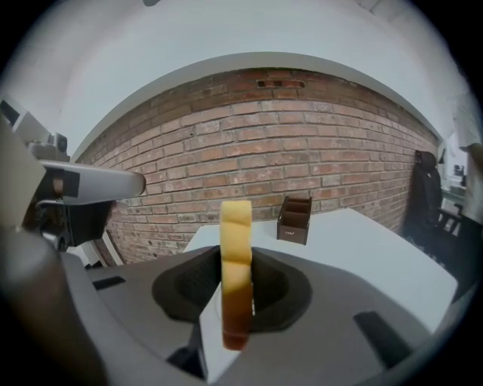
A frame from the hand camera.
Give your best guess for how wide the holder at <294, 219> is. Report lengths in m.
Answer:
0.103
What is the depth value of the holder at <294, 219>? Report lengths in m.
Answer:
0.351
